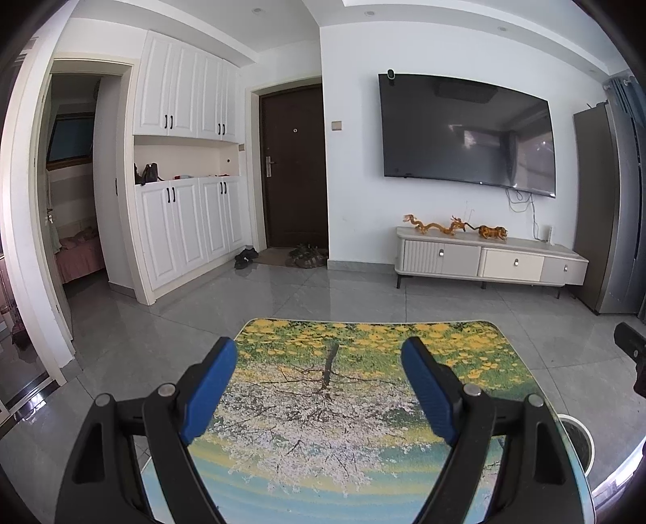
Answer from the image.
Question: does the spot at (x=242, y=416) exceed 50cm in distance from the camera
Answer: No.

